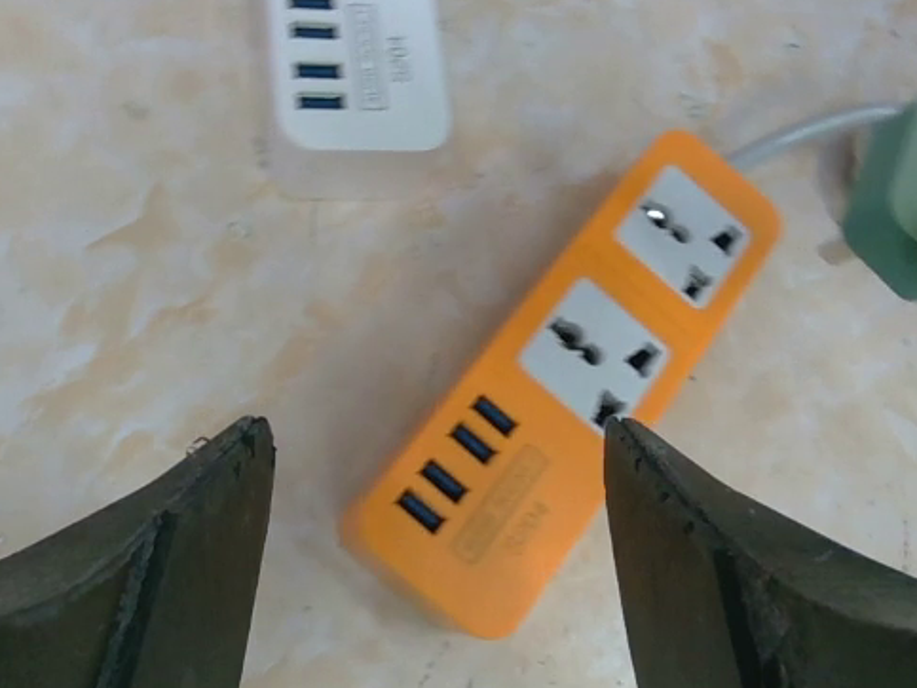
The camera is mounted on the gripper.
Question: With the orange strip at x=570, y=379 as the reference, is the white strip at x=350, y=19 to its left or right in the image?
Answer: left

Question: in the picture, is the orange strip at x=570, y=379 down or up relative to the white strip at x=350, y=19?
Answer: down

